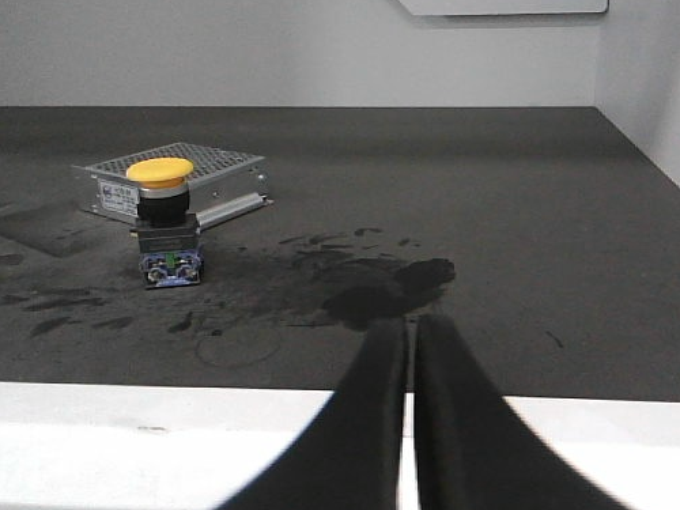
Distance from the fingertips to the yellow-capped push-button switch: 32.5 cm.
